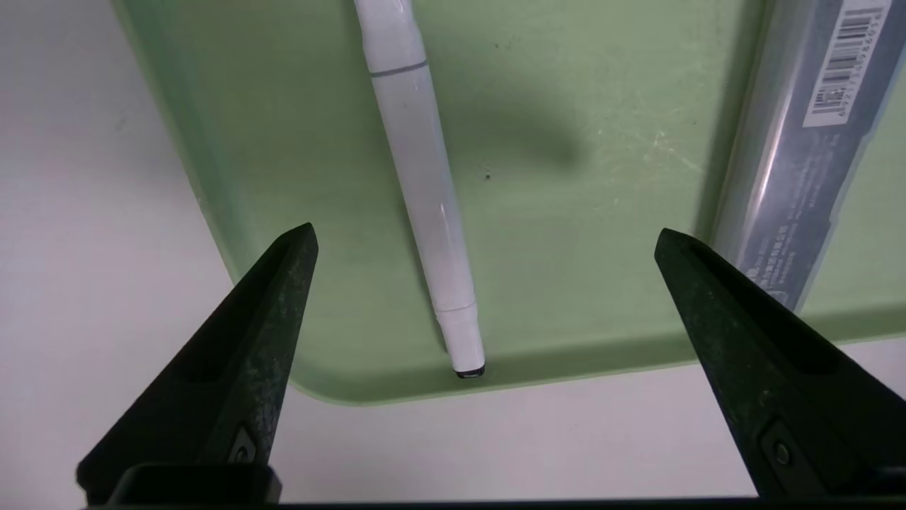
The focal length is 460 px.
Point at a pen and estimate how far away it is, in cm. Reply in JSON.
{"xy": [418, 163], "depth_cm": 13.3}
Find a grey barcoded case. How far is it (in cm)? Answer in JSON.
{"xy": [793, 176], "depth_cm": 14.1}
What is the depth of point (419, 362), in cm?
19.1
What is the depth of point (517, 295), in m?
0.18
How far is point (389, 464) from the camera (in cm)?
23.0
